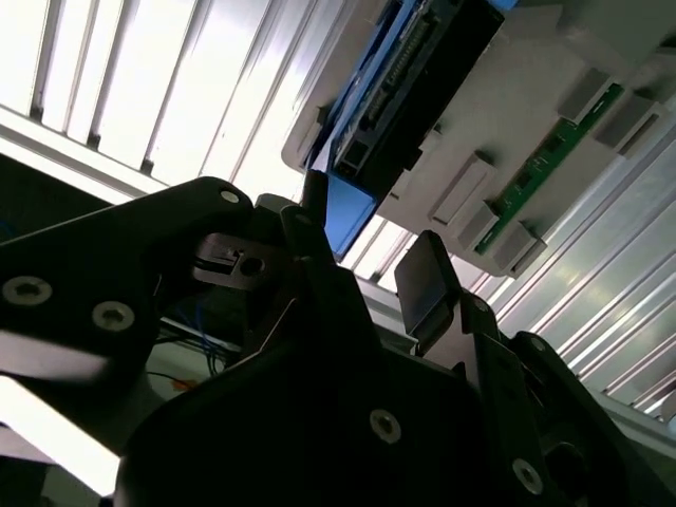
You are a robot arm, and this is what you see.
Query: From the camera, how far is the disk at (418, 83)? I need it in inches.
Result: 5.2 inches
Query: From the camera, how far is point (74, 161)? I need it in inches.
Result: 12.0 inches
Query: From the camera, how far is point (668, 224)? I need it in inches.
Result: 12.8 inches
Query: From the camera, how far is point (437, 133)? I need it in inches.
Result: 10.8 inches
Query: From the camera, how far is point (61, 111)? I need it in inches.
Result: 11.3 inches
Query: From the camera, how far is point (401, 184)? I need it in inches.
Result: 11.6 inches
